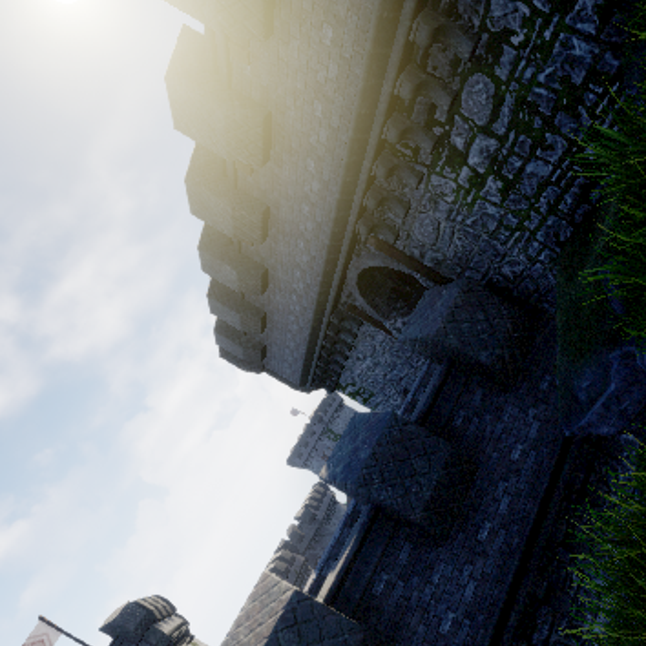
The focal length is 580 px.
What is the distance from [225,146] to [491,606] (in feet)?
30.0

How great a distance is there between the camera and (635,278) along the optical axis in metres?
4.43

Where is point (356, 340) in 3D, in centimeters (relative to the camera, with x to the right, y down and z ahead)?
(112, 49, 1786)

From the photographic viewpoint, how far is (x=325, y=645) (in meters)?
8.52

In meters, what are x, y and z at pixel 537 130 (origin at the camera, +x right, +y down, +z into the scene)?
(3.09, -2.78, 7.91)

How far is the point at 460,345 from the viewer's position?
10367mm

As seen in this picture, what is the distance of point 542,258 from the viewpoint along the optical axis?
1008 centimetres

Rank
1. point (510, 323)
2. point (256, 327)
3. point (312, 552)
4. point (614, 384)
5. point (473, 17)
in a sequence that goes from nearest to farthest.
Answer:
point (614, 384) → point (473, 17) → point (510, 323) → point (256, 327) → point (312, 552)

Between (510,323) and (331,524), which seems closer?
(510,323)

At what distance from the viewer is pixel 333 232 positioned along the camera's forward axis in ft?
40.6

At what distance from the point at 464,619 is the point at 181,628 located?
36.8 meters

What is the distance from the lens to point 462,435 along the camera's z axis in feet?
33.8

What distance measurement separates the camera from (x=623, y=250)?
17.0 ft

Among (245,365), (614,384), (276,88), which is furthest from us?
(245,365)

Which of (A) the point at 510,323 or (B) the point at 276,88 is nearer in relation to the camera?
(B) the point at 276,88

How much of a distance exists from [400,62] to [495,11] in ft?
4.90

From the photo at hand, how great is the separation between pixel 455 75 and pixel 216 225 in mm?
7481

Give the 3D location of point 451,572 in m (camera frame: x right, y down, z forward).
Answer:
(2.13, 4.01, 9.46)

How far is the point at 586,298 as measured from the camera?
638cm

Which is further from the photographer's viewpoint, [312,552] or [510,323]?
[312,552]

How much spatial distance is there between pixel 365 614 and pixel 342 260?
284 inches

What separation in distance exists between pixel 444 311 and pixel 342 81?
4425 millimetres

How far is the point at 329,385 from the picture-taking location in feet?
75.5
